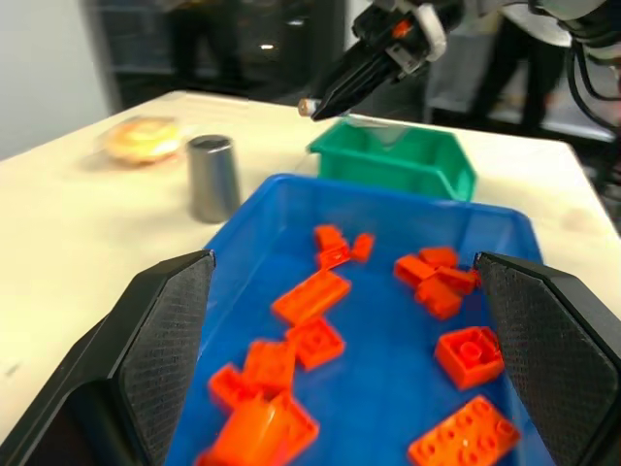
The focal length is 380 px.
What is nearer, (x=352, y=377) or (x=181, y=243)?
(x=352, y=377)

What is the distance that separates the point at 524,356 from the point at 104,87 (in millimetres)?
1022

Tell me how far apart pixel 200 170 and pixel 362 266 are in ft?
0.608

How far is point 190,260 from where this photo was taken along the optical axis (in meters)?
0.086

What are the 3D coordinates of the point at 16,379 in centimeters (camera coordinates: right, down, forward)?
(-19.2, 9.5, 24.7)

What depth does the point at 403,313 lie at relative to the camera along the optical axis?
29.5 cm

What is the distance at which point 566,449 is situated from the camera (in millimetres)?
65

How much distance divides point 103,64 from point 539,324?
1.031 metres

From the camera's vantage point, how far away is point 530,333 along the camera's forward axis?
7.7 cm

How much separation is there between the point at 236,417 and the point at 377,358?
113mm

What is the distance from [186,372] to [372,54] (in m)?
0.302

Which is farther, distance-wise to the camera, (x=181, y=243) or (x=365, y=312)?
(x=181, y=243)

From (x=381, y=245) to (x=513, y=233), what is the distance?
0.114 meters

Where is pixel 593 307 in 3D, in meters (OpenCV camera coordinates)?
(0.050, 0.013, 0.066)

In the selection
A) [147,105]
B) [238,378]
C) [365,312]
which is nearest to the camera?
[238,378]

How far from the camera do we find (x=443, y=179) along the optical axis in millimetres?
358

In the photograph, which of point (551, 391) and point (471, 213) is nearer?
point (551, 391)

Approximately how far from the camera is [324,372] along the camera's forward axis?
25.0cm

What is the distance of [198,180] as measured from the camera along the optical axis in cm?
38.6

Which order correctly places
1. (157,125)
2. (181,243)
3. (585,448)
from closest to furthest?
(585,448) < (181,243) < (157,125)

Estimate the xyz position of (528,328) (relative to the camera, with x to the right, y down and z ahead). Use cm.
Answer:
(4.5, 1.9, 7.8)

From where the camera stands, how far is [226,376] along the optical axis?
0.223 metres

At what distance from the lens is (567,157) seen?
62.2cm
